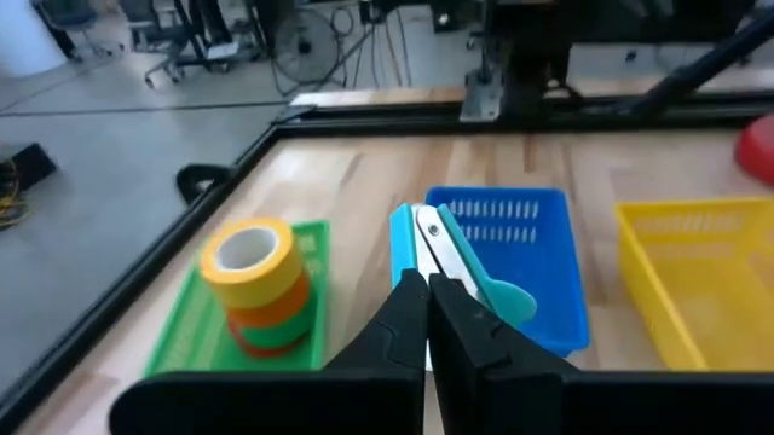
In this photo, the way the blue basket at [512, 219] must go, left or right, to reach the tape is left.
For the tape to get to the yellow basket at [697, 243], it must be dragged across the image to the right.
